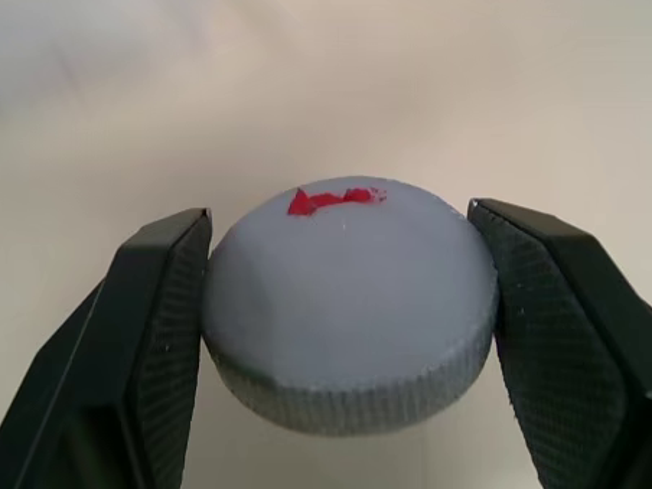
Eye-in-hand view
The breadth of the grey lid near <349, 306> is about 4 cm.
